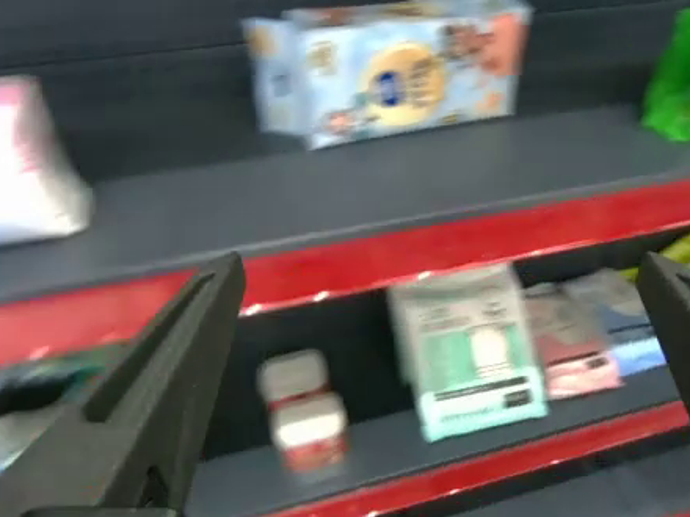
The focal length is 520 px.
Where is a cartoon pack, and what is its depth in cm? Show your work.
Position in the image: (372, 71)
Endpoints: (255, 82), (519, 64)
Size in pixels = sqrt((519 - 255)**2 + (82 - 64)**2) = 265 px
Real size ~ 25.5 cm
Distance from the camera = focal length * real size / size in pixels = 520 * 25.5 / 265 = 50.0 cm
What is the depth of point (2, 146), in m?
0.357
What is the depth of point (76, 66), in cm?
55.7
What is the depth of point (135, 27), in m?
0.553
